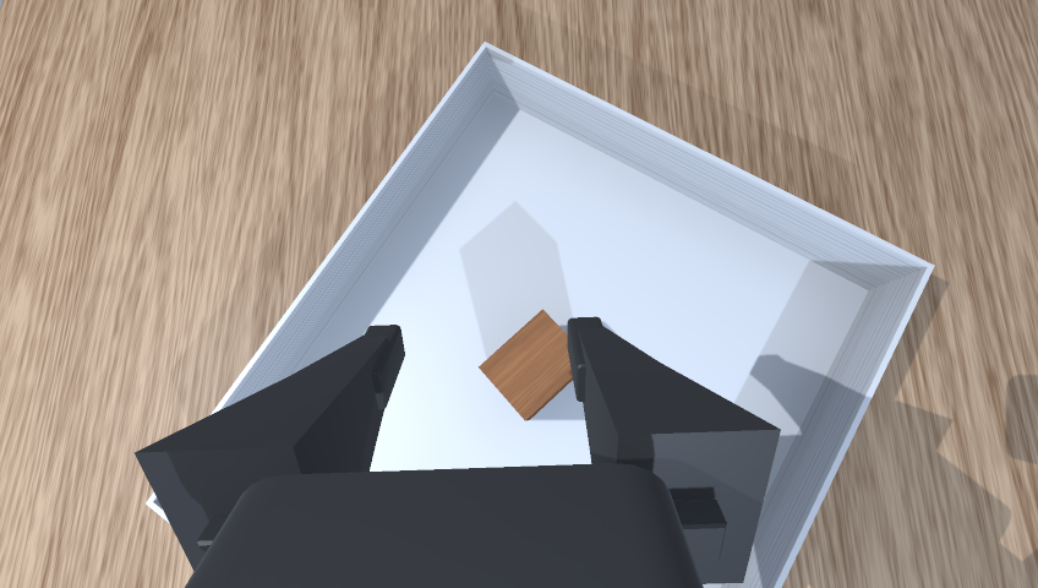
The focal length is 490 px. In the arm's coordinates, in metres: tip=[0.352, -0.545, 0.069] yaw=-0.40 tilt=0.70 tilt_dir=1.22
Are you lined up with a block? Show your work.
Block: at (531, 365)
Spot straight below the gripper: (509, 366)
Gap right in the image ~ 0.011 m
Gap up in the image ~ 0.000 m
Image right, in the arm's axes = (cos(yaw), sin(yaw)) = (cos(-0.40), sin(-0.40)) = (0.921, -0.389)
Image up, in the arm's axes = (-sin(yaw), cos(yaw)) = (0.389, 0.921)
Move = gap right * image right + gap up * image up = 0.011 * (0.921, -0.389) + 0.000 * (0.389, 0.921) = (0.010, -0.004) m
New position = tip + move = (0.352, -0.545) + (0.010, -0.004) = (0.362, -0.549) m
Distance to move = sqrt(0.010**2 + (-0.004)**2) = 0.011 m
Lined up (within 0.02 m)? 0.011 < 0.02, so yes
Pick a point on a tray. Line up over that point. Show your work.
Tray: at (612, 248)
Spot straight below the gripper: (509, 366)
Gap right in the image ~ 0.062 m
Gap up in the image ~ 0.075 m
Image right, in the arm's axes = (cos(yaw), sin(yaw)) = (cos(-0.40), sin(-0.40)) = (0.921, -0.389)
Image up, in the arm's axes = (-sin(yaw), cos(yaw)) = (0.389, 0.921)
Move = gap right * image right + gap up * image up = 0.062 * (0.921, -0.389) + 0.075 * (0.389, 0.921) = (0.086, 0.045) m
New position = tip + move = (0.352, -0.545) + (0.086, 0.045) = (0.438, -0.500) m
Distance to move = sqrt(0.086**2 + 0.045**2) = 0.097 m
Lined up before the move (within 0.02 m)? 0.097 >= 0.02, so no
